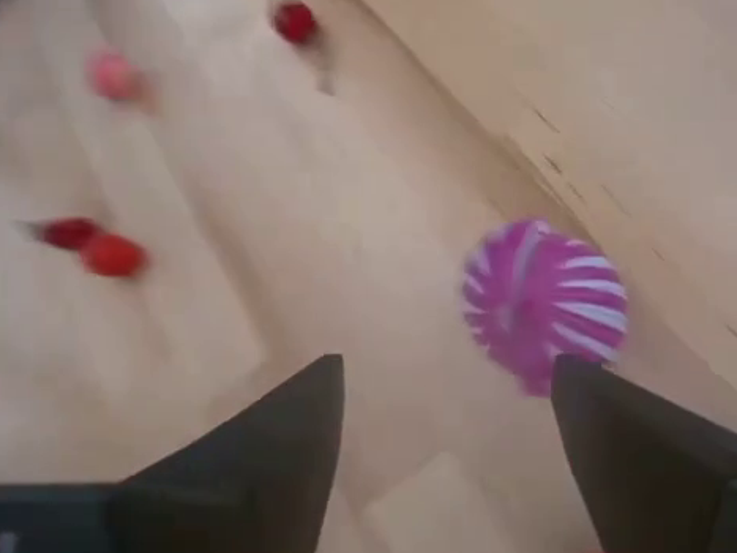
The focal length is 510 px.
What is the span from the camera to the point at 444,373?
202 mm

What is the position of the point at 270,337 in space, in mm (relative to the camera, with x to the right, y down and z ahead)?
(-44, 28, 240)

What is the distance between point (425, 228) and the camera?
0.223 meters

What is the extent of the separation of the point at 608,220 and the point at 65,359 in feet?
0.933

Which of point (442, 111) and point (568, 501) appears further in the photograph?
point (442, 111)

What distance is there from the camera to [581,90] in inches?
8.27

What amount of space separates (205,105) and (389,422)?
0.209 m

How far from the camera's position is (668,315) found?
174 millimetres

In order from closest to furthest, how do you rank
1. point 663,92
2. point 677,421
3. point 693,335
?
point 677,421
point 693,335
point 663,92

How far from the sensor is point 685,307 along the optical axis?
17.2cm

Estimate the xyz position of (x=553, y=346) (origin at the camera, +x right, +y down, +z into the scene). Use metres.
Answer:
(0.056, 0.021, 0.150)

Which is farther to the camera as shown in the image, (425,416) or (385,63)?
(385,63)

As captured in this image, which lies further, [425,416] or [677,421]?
[425,416]

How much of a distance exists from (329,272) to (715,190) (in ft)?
0.523

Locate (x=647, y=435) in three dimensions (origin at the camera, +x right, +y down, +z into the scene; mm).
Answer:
(40, 23, 69)

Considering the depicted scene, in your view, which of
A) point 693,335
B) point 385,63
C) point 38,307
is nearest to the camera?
point 693,335

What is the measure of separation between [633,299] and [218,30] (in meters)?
0.277

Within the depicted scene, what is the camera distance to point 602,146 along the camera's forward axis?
200 mm

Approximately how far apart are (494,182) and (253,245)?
4.77 inches

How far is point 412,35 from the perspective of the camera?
0.834 ft

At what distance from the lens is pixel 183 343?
26.0 cm

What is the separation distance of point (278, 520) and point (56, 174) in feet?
1.129

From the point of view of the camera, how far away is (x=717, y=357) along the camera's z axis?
16.4 cm
